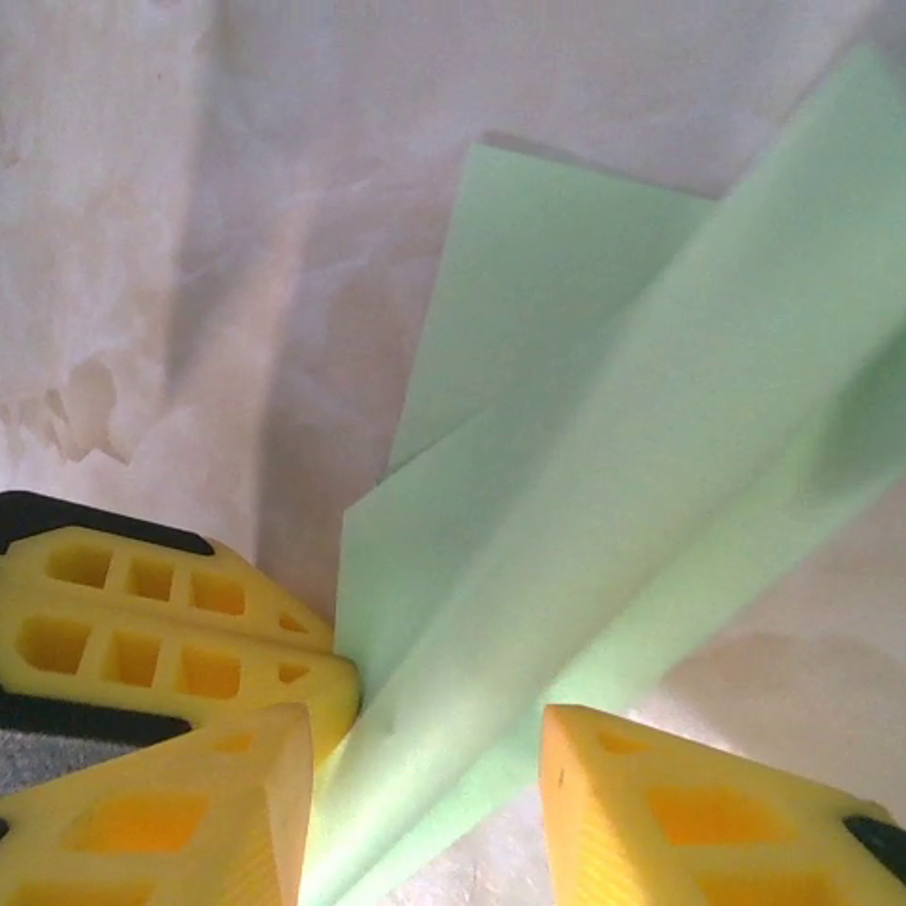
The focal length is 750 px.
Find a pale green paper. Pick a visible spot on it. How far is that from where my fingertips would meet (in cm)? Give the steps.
Where the fingertips would meet: at (428, 741), depth ≈ 9.3 cm
Pale green paper: at (521, 529), depth ≈ 10.9 cm
Forward = object depth - fingertip depth = 10.9 - 9.3 = 1.6 cm
Right of the fingertips ≈ 1.4 cm
Down from the fingertips ≈ -2.5 cm
Straight-line distance = √(forward² + right² + down²) = √(1.6² + 1.4² + (-2.5)²) = 3.3 cm
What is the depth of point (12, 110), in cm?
20.4
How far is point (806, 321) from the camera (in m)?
0.08
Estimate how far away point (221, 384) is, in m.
0.16
